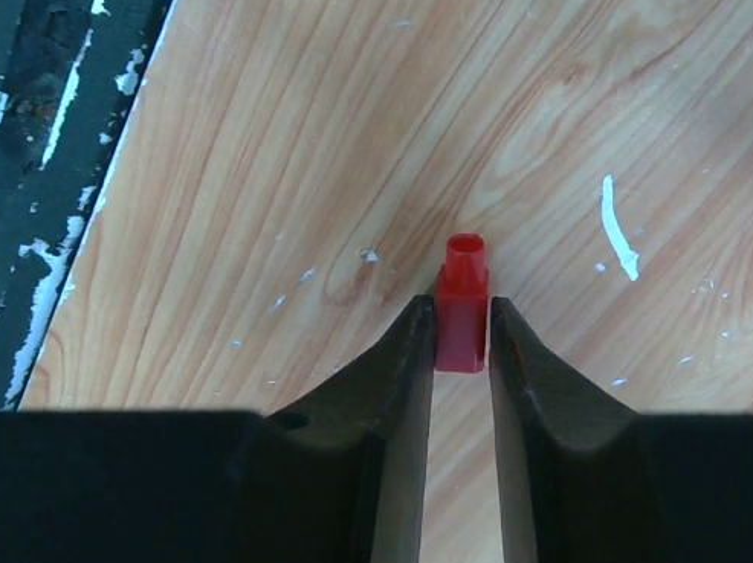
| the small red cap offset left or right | right: 0.2 inches |
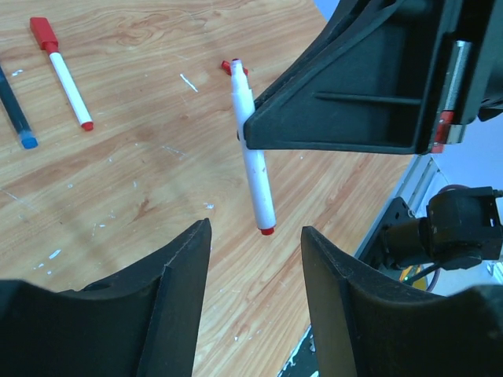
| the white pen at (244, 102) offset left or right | left: 0.2 inches |
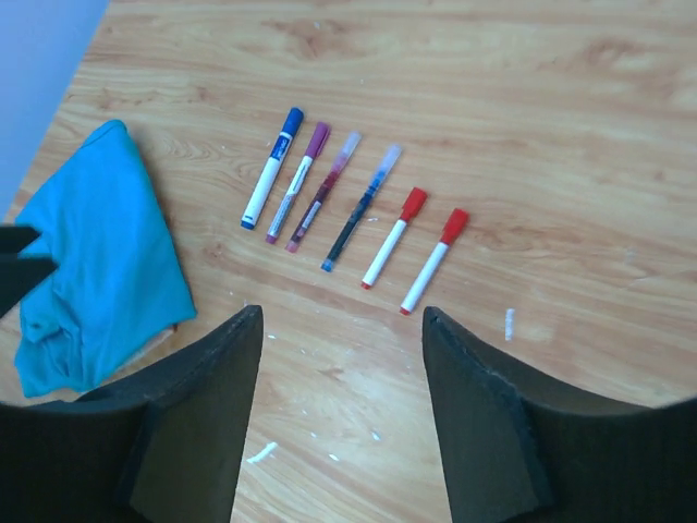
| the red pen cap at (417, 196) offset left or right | right: 2.9 inches |
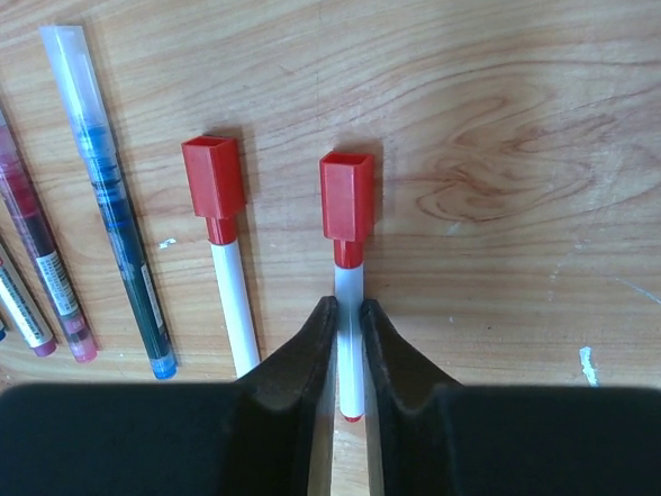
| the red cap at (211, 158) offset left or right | left: 1.4 inches |
